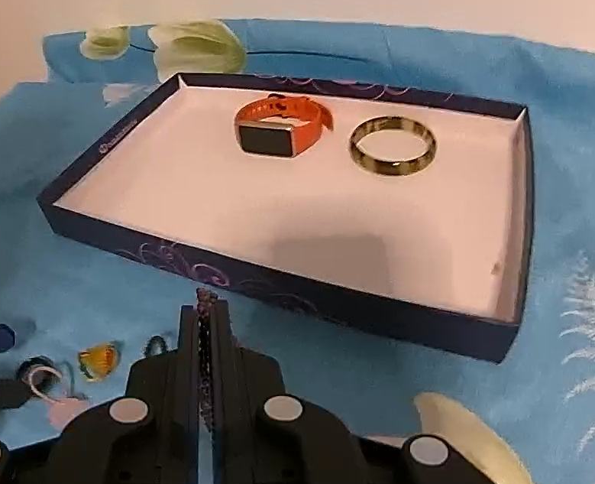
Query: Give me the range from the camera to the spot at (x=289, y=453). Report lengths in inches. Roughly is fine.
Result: Approx. 3 inches
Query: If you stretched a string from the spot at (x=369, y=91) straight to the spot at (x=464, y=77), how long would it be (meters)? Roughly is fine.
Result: Approx. 0.10 meters
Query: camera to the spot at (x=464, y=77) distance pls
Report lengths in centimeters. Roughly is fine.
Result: Approx. 36 centimeters
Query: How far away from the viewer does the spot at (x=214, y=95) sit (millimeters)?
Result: Approx. 390 millimeters
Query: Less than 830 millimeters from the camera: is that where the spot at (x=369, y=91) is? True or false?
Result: True
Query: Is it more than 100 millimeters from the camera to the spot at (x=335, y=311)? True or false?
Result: True
